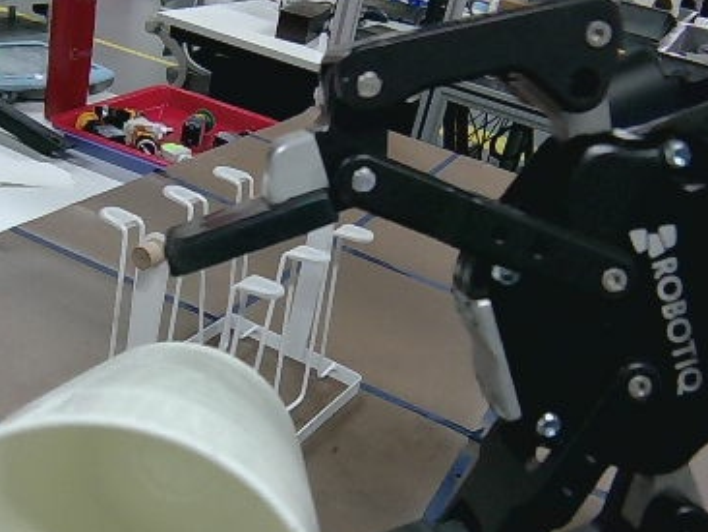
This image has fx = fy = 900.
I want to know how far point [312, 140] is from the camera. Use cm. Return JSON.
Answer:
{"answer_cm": 18.2}
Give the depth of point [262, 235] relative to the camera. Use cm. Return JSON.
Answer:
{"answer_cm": 18.2}
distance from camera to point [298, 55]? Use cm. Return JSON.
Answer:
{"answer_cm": 205.3}
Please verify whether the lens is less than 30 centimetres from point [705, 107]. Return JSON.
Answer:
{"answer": true}
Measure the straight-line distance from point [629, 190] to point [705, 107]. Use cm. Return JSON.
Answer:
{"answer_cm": 2.6}
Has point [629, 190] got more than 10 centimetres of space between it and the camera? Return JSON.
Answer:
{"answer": true}
